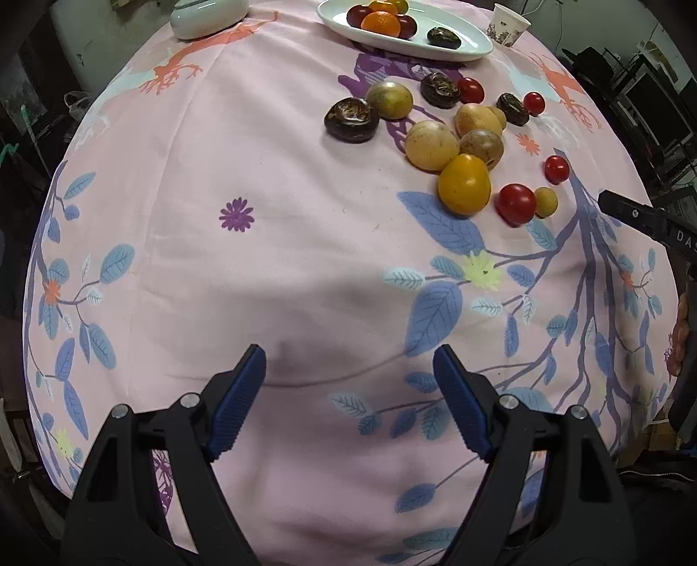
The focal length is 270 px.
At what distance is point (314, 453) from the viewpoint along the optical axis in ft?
0.44

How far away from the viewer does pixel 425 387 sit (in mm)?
147

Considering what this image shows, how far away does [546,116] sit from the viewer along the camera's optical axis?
0.24 metres

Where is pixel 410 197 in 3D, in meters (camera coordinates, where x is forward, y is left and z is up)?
(0.184, -0.044, 0.057)

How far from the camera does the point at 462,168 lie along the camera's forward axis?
15.6 cm

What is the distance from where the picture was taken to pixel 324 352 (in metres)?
0.15

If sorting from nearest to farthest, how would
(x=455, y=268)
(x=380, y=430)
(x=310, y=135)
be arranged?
(x=380, y=430) < (x=455, y=268) < (x=310, y=135)

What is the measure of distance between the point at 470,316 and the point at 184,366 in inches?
7.26

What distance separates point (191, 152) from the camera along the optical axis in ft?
0.59

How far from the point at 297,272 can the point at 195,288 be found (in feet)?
0.23

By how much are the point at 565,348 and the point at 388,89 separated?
0.841 ft

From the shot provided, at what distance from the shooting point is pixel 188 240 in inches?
6.37

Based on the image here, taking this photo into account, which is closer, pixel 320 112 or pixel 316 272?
pixel 316 272

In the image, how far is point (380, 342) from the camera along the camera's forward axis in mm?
152

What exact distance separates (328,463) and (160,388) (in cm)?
11.9

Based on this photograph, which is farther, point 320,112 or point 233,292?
point 320,112

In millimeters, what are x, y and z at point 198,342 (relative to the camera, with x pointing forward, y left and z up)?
(145, 94, -41)

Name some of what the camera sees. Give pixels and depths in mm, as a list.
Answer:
- yellow tomato (464,184): 156 mm
